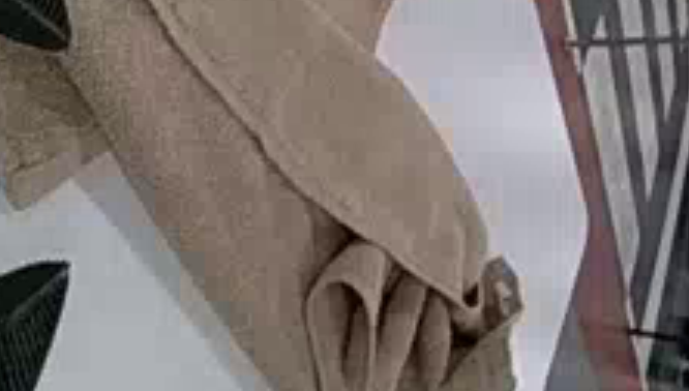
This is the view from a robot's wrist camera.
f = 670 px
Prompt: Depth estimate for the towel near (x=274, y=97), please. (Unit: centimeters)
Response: 33.3 centimeters

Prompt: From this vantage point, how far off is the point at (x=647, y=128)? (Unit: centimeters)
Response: 537.4 centimeters

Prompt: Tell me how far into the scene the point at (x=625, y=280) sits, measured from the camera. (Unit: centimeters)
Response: 515.7 centimeters

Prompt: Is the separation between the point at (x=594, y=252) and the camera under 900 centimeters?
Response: yep

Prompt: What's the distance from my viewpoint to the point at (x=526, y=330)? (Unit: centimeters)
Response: 74.0 centimeters

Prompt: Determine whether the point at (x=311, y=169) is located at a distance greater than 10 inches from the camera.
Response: yep

